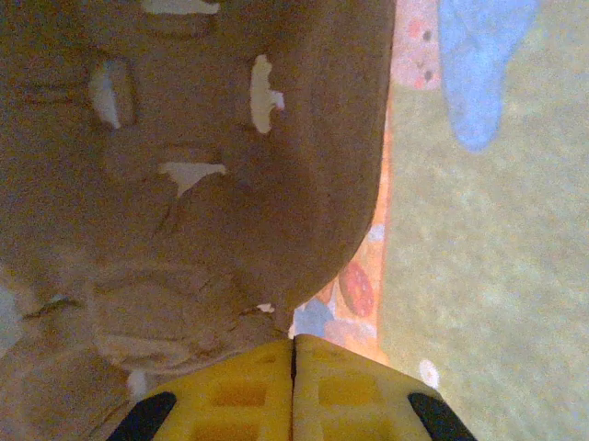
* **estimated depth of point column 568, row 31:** 12.5 cm
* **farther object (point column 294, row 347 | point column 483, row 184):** point column 483, row 184
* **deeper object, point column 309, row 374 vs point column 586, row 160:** point column 586, row 160
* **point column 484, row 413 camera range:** 18.6 cm
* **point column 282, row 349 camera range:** 8.2 cm
